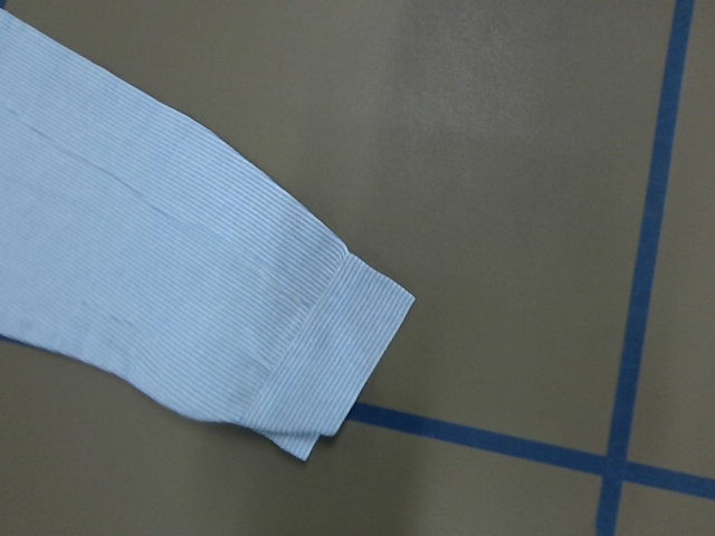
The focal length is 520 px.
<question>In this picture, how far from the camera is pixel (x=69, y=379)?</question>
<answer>286mm</answer>
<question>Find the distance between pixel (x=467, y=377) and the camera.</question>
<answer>270mm</answer>
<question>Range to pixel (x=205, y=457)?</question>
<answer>278mm</answer>
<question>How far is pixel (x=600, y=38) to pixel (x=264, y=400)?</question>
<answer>267mm</answer>
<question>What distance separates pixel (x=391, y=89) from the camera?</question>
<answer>289mm</answer>
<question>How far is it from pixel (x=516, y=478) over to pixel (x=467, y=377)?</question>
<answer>56mm</answer>
